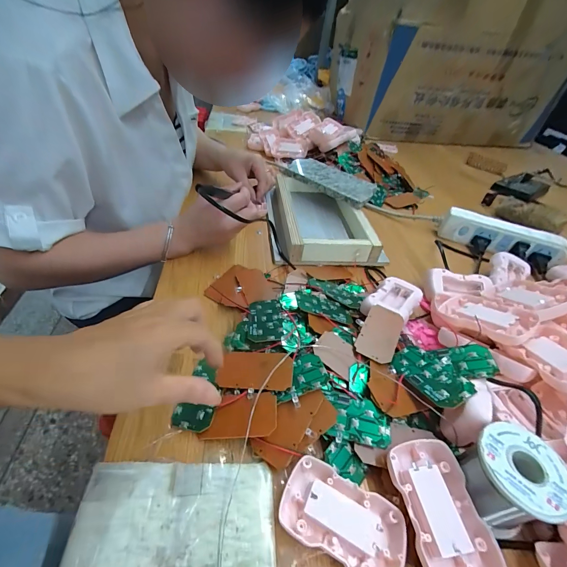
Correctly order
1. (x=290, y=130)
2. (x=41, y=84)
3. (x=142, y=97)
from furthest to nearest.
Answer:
1. (x=290, y=130)
2. (x=142, y=97)
3. (x=41, y=84)

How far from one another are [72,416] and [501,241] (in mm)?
1237

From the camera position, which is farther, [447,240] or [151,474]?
[447,240]

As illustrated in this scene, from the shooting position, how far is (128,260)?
1.346ft

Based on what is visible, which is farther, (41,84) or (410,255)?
(410,255)

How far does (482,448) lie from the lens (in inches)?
9.36

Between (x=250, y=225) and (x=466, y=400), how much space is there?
38.1cm

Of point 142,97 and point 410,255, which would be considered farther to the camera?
point 410,255

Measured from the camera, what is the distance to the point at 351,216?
0.554m

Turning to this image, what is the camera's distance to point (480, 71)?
0.964 meters

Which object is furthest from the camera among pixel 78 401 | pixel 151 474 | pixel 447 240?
pixel 447 240

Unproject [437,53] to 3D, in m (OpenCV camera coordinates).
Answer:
(0.431, -0.651, 0.906)

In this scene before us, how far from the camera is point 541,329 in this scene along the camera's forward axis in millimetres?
354

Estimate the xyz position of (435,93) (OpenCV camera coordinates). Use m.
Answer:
(0.461, -0.585, 0.982)

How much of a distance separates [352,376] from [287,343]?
71 mm

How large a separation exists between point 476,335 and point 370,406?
16.0cm

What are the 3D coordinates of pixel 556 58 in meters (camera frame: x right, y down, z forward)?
(0.792, -0.659, 0.962)

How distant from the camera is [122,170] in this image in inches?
15.73

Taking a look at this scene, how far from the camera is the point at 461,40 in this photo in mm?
894

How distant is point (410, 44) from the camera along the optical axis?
2.916ft

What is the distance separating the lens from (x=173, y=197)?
1.630 ft

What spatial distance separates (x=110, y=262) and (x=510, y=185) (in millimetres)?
920

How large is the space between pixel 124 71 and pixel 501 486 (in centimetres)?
53.4
